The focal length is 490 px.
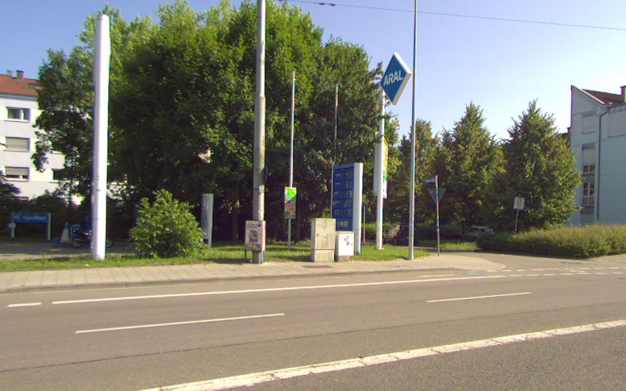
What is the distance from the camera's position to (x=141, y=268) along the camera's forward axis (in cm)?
1304

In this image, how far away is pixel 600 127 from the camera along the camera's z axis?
135ft

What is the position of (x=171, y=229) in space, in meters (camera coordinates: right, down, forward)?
(-4.40, 1.02, 15.41)

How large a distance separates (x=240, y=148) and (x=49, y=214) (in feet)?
59.7

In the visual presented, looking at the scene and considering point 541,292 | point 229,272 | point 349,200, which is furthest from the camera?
point 349,200

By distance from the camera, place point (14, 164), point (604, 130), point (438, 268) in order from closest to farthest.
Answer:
point (438, 268)
point (604, 130)
point (14, 164)

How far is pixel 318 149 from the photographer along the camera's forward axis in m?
21.2

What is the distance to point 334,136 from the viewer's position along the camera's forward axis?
2085 centimetres

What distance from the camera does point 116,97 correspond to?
2116 cm

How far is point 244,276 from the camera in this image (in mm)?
12699

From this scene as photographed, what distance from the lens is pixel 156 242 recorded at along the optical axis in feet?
50.2

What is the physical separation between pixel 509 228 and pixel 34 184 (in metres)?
44.1

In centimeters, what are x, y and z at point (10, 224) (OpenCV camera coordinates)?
(-1782, 168, 2974)

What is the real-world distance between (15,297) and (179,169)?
14.0 metres

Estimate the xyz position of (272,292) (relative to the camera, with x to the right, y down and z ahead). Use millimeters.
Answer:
(-831, 1937, 10052)

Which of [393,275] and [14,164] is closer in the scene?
[393,275]

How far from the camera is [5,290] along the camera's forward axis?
408 inches

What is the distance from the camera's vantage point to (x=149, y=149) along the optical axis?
24791 mm

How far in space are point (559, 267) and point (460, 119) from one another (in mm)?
24745

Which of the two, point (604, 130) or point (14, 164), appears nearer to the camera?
point (604, 130)

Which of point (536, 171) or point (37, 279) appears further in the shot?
point (536, 171)

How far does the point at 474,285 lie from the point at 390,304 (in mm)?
3518

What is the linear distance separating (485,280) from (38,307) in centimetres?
978
